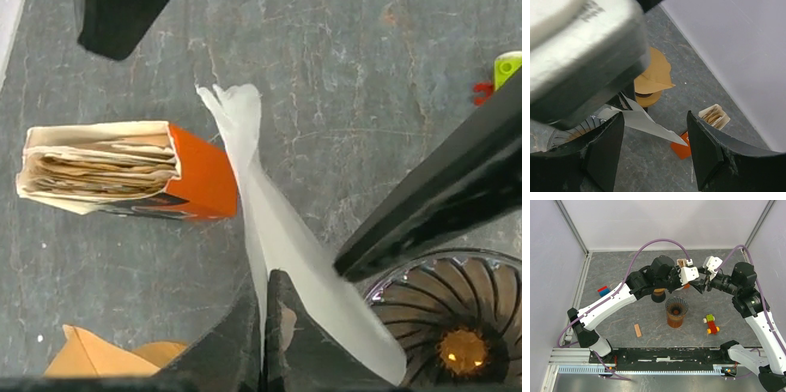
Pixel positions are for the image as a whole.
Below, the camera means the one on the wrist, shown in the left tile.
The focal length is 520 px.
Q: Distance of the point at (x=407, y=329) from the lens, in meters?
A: 0.278 m
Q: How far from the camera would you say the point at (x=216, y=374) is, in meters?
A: 0.076 m
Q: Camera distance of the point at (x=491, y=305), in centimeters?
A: 26.2 cm
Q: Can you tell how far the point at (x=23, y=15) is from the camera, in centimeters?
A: 62.9 cm
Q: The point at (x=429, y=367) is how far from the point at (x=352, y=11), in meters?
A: 0.330 m
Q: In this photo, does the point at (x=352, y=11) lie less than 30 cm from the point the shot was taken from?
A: no
